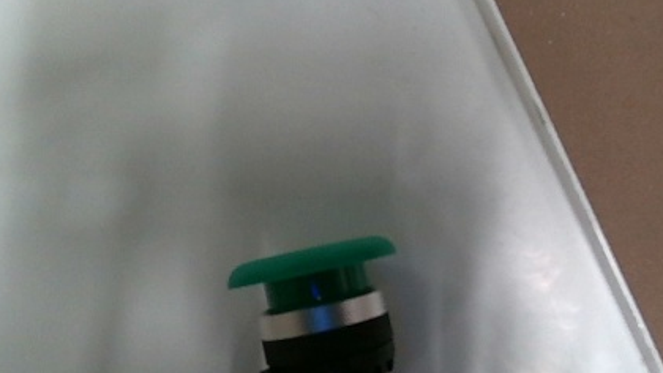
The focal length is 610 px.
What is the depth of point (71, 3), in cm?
16.8
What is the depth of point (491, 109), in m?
0.16
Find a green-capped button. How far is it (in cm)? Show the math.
Position in the image: (321, 274)
Endpoints: (308, 249), (320, 303)
Apparent size = √((320 − 308)² + (303 − 249)²) = 55 px
Physical size ≈ 1.2 cm
Depth = focal length × physical size ÷ apparent size = 610 × 1.2 ÷ 55 = 13.3 cm
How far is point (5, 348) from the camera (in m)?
0.17
